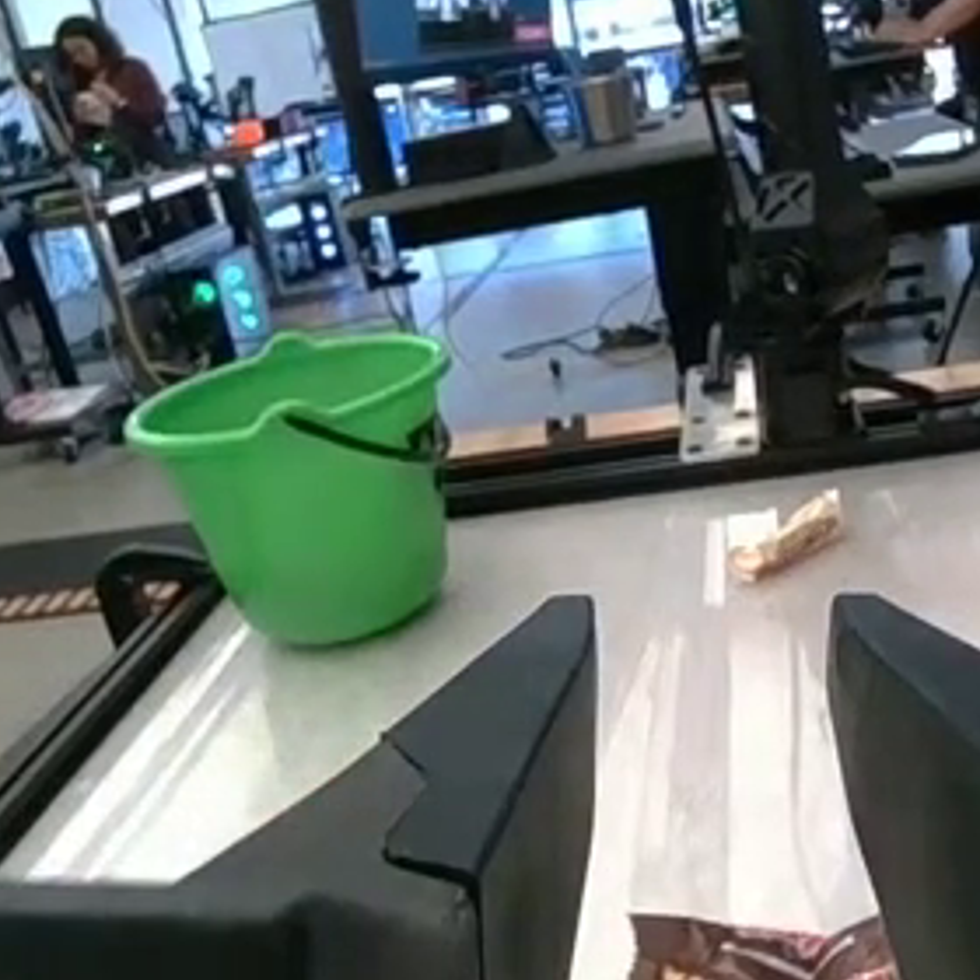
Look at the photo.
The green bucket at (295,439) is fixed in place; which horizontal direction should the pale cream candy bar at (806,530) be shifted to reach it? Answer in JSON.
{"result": "left"}

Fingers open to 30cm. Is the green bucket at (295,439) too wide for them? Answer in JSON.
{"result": false}

